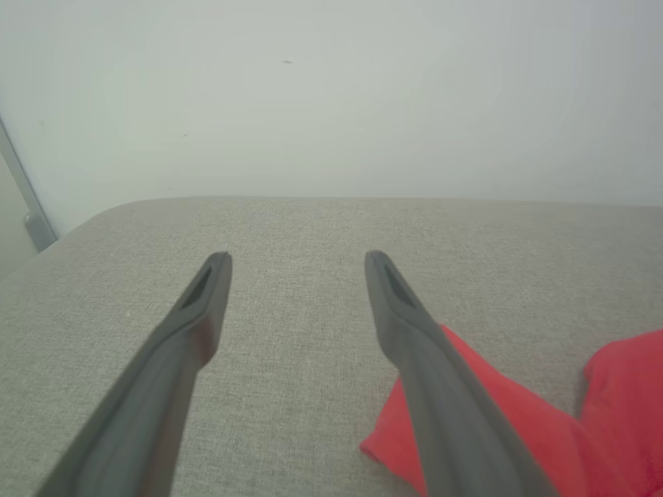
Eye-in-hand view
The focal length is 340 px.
The spot at pixel (367,101) lies at roughly 22.5 inches from the camera.
The spot at pixel (114,138) lies at roughly 25.1 inches from the camera.
The spot at pixel (303,402) lies at roughly 8.2 inches from the camera.
The spot at pixel (243,455) lies at roughly 7.3 inches from the camera.
The spot at pixel (150,241) lies at roughly 14.6 inches from the camera.
The spot at pixel (315,215) lies at roughly 16.4 inches from the camera.
The distance separating the spot at pixel (58,393) and the spot at pixel (150,241) is roughly 7.6 inches.
The range from the camera to the spot at pixel (58,393) is 8.4 inches.
